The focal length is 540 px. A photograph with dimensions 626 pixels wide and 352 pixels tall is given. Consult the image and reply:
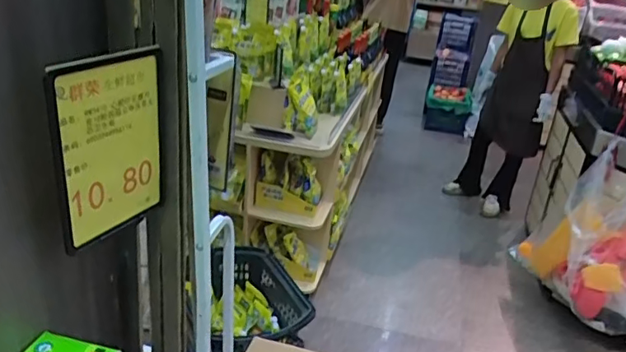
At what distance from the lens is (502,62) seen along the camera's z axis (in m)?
2.756

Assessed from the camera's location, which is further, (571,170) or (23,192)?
(571,170)

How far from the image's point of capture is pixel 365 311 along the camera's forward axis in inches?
85.20

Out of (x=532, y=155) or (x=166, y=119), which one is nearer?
(x=166, y=119)

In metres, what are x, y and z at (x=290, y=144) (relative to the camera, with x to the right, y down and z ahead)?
(-0.077, -0.108, 1.848)

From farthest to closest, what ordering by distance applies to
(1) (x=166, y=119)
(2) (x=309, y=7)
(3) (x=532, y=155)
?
(3) (x=532, y=155) > (2) (x=309, y=7) > (1) (x=166, y=119)

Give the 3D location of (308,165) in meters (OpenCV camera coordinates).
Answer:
(-0.017, -0.038, 2.001)

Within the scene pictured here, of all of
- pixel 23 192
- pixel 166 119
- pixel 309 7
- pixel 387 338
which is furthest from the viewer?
pixel 309 7

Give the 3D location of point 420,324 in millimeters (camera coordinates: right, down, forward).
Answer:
(424, 586, 2143)

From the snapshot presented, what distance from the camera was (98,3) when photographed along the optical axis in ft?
2.889

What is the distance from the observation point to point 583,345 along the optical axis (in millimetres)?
2070

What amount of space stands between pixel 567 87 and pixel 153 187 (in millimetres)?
2216

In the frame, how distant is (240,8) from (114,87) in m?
1.228

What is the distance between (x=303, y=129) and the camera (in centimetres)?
188.4

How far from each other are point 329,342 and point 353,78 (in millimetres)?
1054

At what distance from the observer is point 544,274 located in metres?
2.207

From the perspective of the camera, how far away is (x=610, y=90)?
196.0 centimetres

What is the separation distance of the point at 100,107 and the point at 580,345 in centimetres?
198.4

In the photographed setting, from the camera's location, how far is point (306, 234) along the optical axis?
2160 mm

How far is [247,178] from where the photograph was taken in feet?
6.446

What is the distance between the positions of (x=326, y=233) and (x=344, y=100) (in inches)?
22.50

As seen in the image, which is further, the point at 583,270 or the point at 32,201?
the point at 583,270

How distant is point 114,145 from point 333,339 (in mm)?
1337
